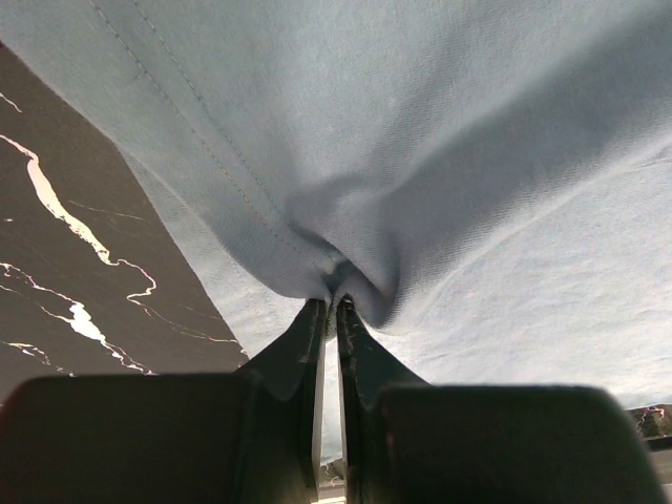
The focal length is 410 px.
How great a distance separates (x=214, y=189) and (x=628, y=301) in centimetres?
20.1

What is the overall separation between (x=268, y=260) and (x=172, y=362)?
10.7 centimetres

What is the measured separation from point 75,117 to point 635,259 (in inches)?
8.70

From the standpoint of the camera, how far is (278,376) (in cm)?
7.8

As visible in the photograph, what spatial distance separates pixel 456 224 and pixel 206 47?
9.3 centimetres

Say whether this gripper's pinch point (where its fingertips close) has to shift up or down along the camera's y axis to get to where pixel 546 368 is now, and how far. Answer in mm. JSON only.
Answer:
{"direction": "down", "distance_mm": 47}

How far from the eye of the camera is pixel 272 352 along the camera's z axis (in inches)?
3.64

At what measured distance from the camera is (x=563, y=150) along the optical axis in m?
0.127

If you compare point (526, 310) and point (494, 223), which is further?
point (526, 310)

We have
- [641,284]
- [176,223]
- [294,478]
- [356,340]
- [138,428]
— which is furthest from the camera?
[641,284]

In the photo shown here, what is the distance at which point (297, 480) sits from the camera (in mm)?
63

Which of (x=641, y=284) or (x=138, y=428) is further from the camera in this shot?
(x=641, y=284)

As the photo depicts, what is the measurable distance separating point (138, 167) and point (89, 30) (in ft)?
0.138

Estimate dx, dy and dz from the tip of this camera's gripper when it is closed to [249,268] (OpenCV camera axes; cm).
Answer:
(-3.1, -1.5, 0.1)

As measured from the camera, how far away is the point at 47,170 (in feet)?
0.426

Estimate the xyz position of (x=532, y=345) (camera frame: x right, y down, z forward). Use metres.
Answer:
(0.107, 0.049, 0.223)

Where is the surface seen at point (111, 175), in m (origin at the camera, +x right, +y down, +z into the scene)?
(-0.074, -0.026, 0.133)

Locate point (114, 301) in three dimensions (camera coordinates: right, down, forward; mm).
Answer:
(-97, 20, 177)

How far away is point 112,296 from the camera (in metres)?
0.174

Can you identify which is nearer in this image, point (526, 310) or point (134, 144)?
point (134, 144)

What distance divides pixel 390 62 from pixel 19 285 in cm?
16.7

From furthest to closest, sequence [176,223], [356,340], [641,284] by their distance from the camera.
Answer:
[641,284] > [176,223] > [356,340]

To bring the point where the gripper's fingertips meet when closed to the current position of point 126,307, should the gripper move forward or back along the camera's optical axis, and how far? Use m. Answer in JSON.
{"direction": "forward", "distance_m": 0.031}

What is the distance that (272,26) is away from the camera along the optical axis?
0.101 meters

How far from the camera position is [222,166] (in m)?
0.126

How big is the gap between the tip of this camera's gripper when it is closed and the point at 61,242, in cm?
10.4

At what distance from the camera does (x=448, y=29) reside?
4.25 inches
